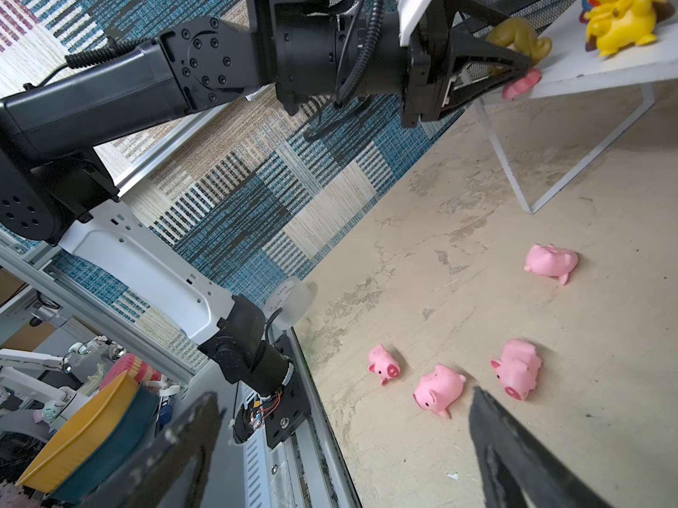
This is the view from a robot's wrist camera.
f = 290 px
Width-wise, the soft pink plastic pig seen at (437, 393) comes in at 35 mm.
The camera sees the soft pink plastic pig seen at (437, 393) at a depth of 271 mm.
